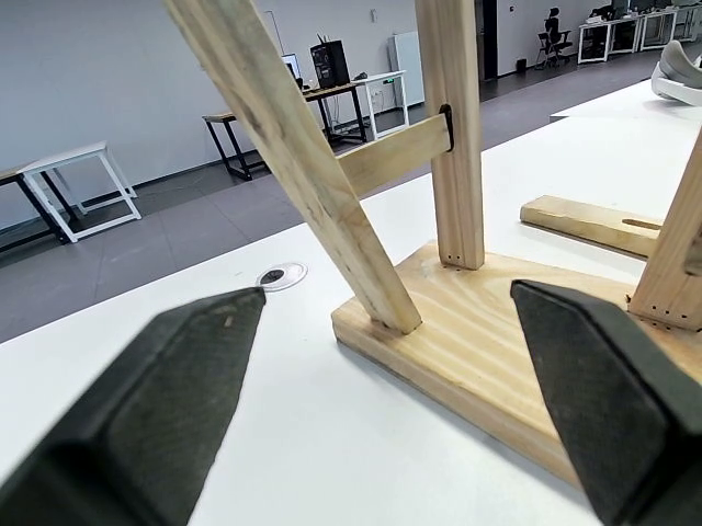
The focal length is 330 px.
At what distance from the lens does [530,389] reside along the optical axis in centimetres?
17.9

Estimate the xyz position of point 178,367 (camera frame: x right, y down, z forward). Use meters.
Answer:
(-0.033, 0.016, 0.060)

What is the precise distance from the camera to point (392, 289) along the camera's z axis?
210 millimetres

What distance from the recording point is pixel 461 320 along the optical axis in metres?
0.236

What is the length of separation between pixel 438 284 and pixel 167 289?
1.144 feet

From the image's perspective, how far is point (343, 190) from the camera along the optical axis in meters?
0.172

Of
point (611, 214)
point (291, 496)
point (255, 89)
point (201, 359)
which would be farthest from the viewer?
point (611, 214)

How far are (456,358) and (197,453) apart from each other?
169 mm

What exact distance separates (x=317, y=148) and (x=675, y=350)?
22.9 cm

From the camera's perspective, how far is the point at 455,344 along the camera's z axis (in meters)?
0.217

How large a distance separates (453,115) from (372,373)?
0.641 ft

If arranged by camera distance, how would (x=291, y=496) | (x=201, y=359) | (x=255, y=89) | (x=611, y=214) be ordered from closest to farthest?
(x=201, y=359) → (x=255, y=89) → (x=291, y=496) → (x=611, y=214)

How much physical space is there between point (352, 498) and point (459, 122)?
244mm

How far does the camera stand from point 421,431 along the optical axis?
21.3 centimetres

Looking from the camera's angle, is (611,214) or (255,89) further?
(611,214)

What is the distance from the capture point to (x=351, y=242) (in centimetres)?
18.5

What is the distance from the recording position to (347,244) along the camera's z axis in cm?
18.7

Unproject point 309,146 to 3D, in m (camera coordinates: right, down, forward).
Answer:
(-0.024, -0.063, 0.157)

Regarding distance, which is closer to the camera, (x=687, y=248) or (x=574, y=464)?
(x=574, y=464)

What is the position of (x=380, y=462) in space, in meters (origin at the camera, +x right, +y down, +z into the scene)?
(0.012, 0.110, 0.200)

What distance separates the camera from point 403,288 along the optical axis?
21.8 centimetres

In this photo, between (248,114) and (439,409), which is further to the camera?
(439,409)

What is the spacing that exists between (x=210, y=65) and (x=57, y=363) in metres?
0.365
